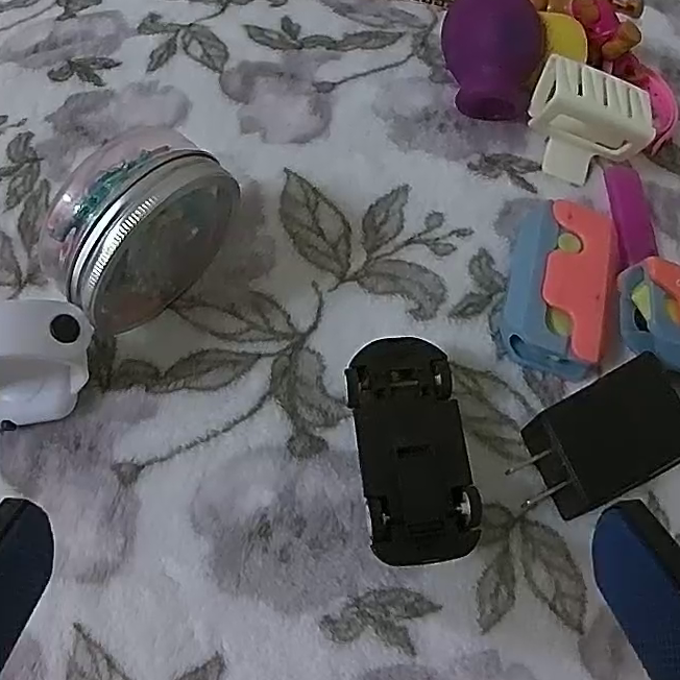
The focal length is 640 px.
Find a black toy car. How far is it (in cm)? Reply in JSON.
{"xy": [413, 451], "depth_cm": 19.4}
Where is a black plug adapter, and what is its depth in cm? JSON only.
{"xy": [614, 437], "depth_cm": 19.4}
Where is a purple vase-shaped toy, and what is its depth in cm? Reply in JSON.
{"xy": [491, 46], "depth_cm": 26.1}
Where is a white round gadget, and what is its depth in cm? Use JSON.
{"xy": [15, 362], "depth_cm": 18.4}
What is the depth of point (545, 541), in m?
0.204
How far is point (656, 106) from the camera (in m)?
0.304
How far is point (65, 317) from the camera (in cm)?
19.1
